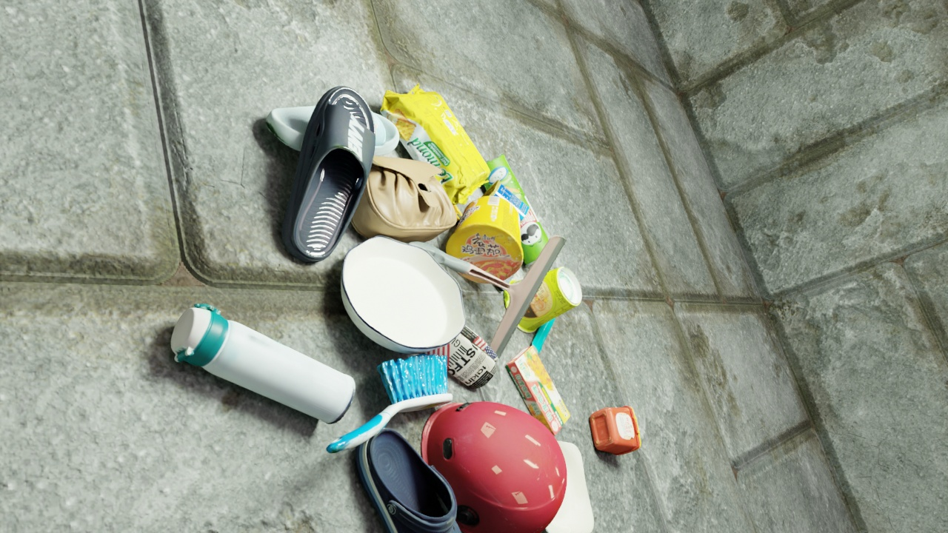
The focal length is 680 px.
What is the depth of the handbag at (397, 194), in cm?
112.4
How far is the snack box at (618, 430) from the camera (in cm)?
137.8
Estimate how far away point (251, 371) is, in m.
0.778
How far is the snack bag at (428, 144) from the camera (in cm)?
128.4
